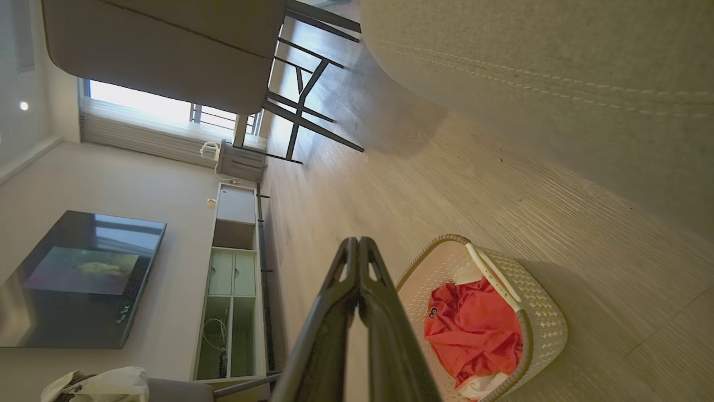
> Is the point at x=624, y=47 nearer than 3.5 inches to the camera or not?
no
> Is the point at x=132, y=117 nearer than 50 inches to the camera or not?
no
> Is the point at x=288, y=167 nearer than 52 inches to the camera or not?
no
